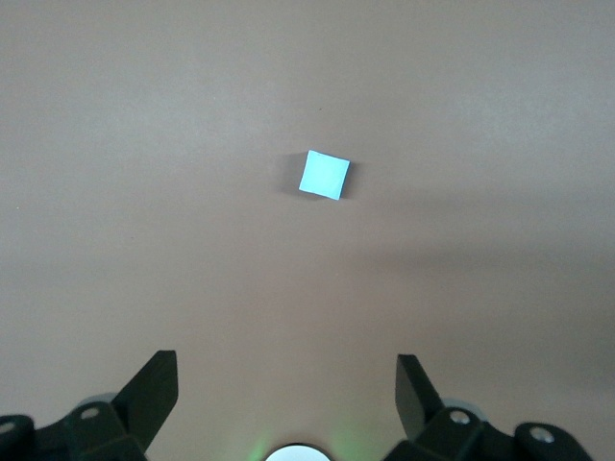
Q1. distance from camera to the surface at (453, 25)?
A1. 54.7 cm.

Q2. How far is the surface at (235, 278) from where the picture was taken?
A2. 63.3 cm.

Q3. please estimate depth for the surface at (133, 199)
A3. 61.1 cm.

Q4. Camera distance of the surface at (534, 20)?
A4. 54.3 cm.

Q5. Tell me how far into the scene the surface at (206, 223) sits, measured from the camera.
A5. 61.6 cm.

